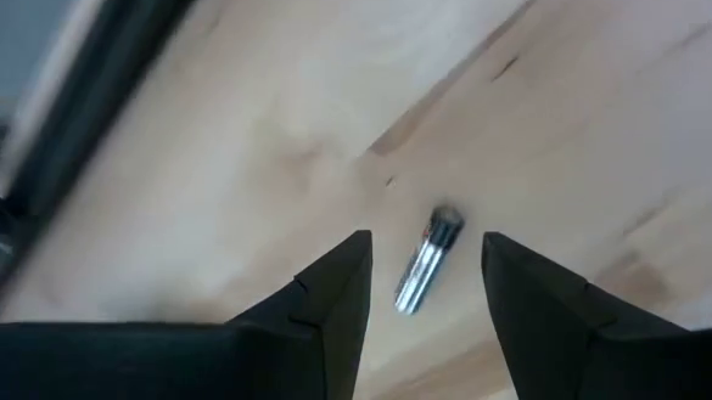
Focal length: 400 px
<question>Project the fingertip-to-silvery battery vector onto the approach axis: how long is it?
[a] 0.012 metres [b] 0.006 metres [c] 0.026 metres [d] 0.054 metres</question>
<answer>d</answer>
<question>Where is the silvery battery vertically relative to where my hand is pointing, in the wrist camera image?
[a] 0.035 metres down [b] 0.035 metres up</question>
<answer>a</answer>
